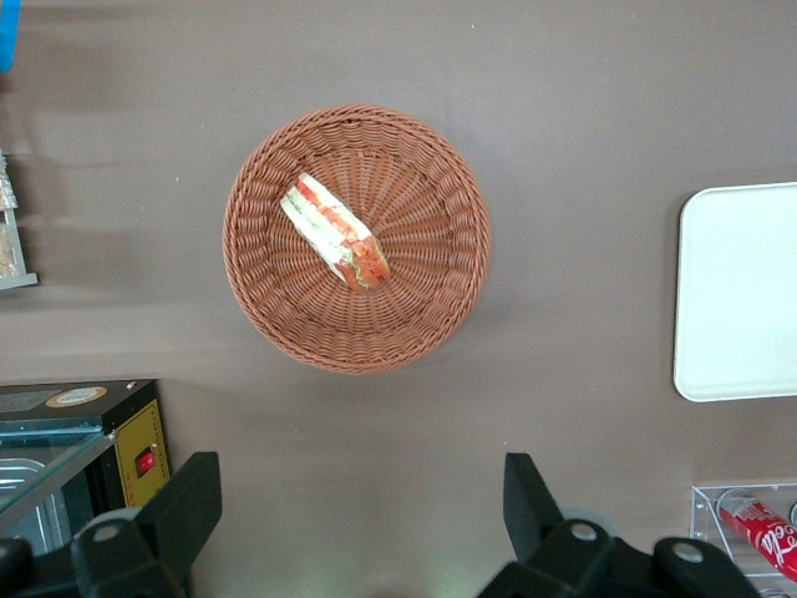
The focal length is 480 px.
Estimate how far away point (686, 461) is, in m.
0.638
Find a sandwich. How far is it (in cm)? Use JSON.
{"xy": [335, 232], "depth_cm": 46.6}
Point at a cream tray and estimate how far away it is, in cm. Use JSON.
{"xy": [747, 299], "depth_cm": 59.1}
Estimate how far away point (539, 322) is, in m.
0.602
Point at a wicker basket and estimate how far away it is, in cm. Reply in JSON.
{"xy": [265, 305], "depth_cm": 55.8}
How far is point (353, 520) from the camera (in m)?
0.661
